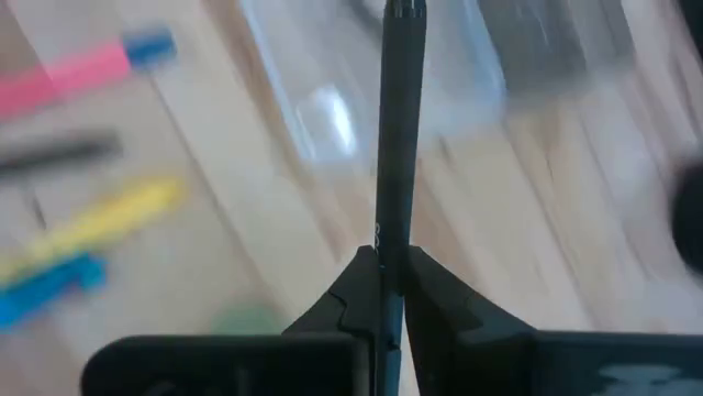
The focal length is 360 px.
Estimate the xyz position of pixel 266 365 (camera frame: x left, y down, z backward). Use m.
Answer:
(0.009, 0.017, -0.036)

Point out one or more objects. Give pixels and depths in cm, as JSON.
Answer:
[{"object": "black pen", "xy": [401, 132], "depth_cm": 8.6}]

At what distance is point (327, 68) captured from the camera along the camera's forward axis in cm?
22.0

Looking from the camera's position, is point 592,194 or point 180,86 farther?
point 592,194

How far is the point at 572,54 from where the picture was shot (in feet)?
0.918

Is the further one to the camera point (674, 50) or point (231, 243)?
point (674, 50)

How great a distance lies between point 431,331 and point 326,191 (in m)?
0.156

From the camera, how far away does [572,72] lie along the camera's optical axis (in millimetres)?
278

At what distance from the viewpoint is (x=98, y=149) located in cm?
18.1

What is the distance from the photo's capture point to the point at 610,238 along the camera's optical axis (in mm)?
287

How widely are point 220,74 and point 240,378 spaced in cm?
20.1

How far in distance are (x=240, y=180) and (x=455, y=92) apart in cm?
15.0

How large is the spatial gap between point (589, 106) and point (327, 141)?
226mm

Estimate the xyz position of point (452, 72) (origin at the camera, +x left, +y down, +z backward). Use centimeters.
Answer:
(-6.6, -8.5, -23.7)

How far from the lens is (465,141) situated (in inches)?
9.91

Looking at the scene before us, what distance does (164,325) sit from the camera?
18.6cm

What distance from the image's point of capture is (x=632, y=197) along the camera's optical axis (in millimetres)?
298

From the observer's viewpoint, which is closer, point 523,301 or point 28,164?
point 28,164
